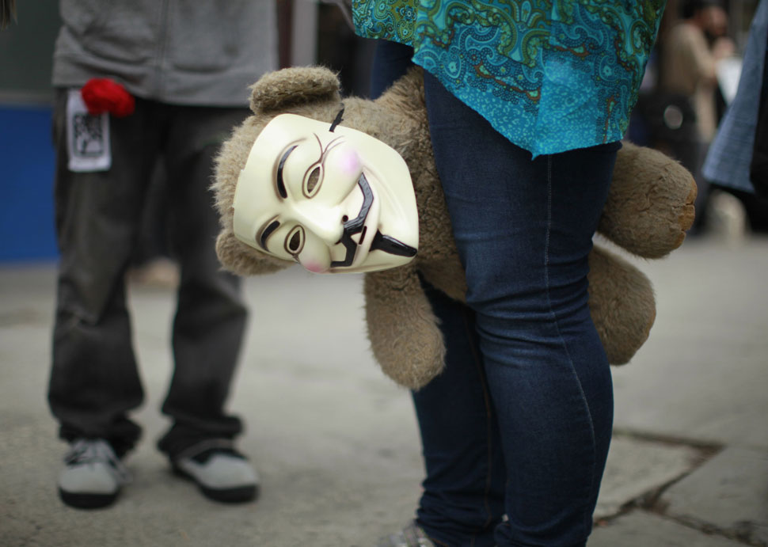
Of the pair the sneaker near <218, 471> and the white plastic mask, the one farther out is the sneaker.
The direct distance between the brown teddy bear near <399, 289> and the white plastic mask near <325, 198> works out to 0.6ft.
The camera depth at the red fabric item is 5.8ft.
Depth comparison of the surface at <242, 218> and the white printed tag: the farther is the white printed tag.
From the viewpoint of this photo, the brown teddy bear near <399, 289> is 4.9ft away.
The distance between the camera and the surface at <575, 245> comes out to 4.6ft.
